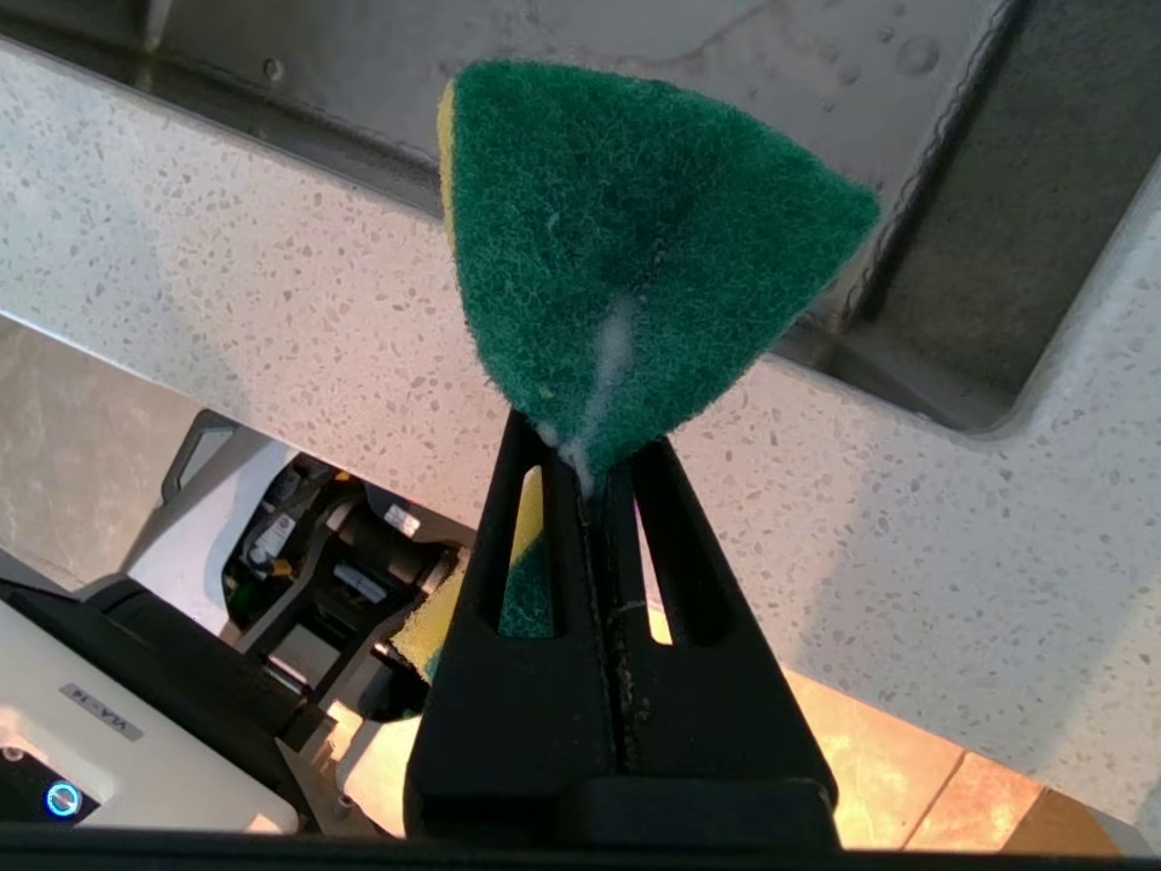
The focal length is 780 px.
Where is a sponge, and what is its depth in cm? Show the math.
Location: (630, 247)
Edge pixels: (488, 60), (750, 366)
Apparent span = sqrt((750 - 488)^2 + (366 - 60)^2) = 403 px
Actual span: about 5.1 cm
Distance = focal length * actual span / apparent span = 780 * 5.1 / 403 = 9.9 cm
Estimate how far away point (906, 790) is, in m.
1.260
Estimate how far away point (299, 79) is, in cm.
48.0
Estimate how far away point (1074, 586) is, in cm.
26.4
